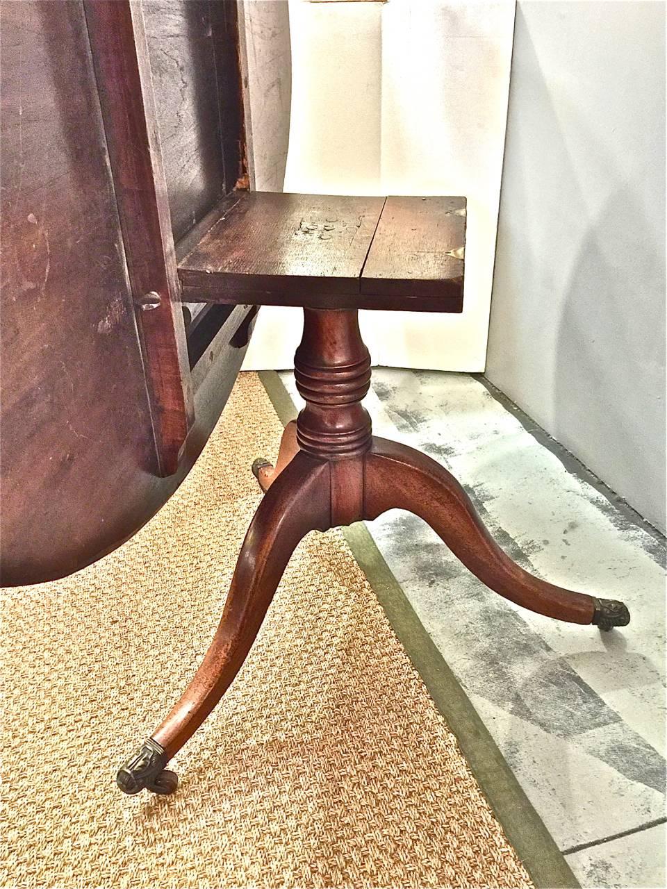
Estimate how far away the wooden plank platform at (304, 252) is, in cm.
75.2
